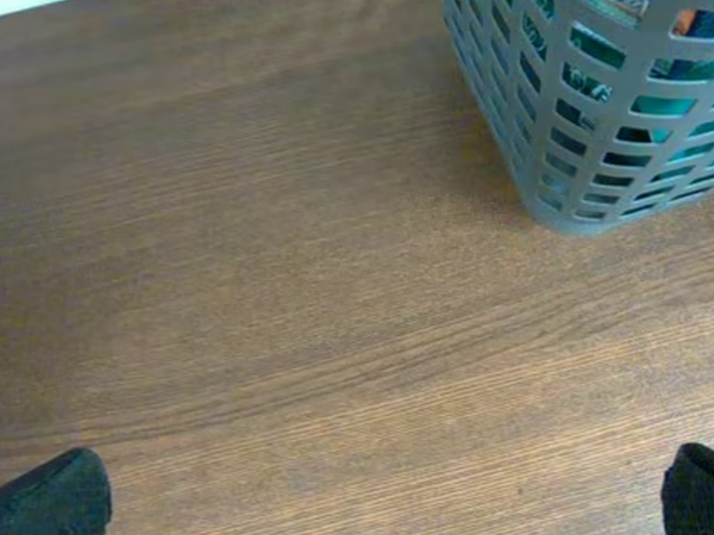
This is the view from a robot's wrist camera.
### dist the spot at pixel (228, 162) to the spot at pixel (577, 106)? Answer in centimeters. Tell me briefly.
Between the spot at pixel (228, 162) and the spot at pixel (577, 106), the distance is 27.5 centimeters.

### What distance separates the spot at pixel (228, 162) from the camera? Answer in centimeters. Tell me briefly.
The spot at pixel (228, 162) appears at a camera distance of 42.8 centimeters.

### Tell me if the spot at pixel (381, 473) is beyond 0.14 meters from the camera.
yes

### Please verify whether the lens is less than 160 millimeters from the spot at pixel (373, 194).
no

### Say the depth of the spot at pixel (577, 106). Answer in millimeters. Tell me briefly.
From where the picture was taken, the spot at pixel (577, 106) is about 228 millimeters away.

